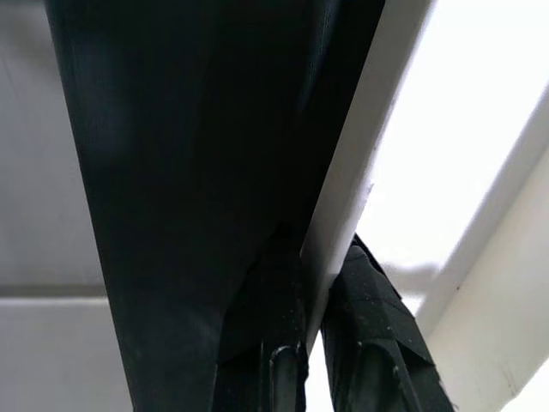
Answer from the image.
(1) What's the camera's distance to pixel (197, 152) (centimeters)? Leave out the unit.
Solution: 8.7
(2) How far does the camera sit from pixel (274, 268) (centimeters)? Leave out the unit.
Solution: 7.1
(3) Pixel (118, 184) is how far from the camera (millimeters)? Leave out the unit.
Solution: 91
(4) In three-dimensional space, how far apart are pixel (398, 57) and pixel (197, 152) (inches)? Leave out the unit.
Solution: 2.0
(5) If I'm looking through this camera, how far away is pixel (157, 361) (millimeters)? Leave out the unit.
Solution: 126
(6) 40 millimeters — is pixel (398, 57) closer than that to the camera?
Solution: No.
